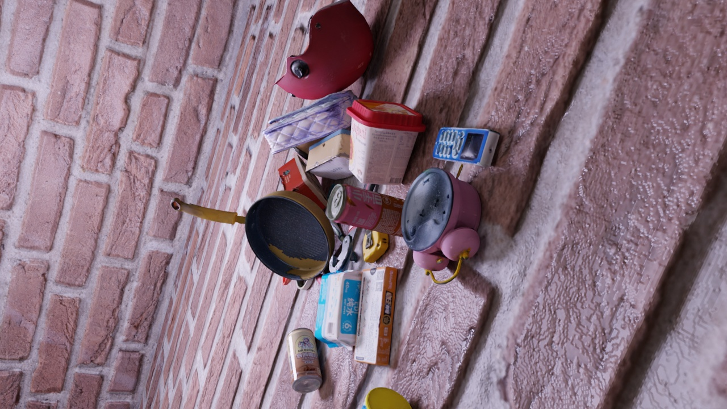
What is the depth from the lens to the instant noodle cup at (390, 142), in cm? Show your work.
Edge pixels: (384, 101), (384, 184)
True span parallel to the image plane: about 14.0 cm
Apparent span = 184 - 101 = 83 px
Focal length: about 520 px
Distance from the camera = focal length * true span / apparent span = 520 * 14.0 / 83 = 87.7 cm
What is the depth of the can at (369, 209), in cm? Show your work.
Edge pixels: (327, 200), (400, 217)
True span parallel to the image plane: about 11.3 cm
Apparent span = sqrt((400 - 327)^2 + (217 - 200)^2) = 75 px
Distance from the camera = focal length * true span / apparent span = 520 * 11.3 / 75 = 78.3 cm
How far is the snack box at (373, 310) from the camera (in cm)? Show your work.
Edge pixels: (381, 266), (370, 364)
True span parallel to the image plane: about 15.9 cm
Apparent span = sqrt((381 - 370)^2 + (364 - 266)^2) = 99 px
Distance from the camera = focal length * true span / apparent span = 520 * 15.9 / 99 = 83.5 cm
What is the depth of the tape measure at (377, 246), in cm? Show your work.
Edge pixels: (372, 230), (372, 263)
True span parallel to the image plane: about 5.6 cm
Apparent span = 263 - 230 = 33 px
Distance from the camera = focal length * true span / apparent span = 520 * 5.6 / 33 = 88.2 cm
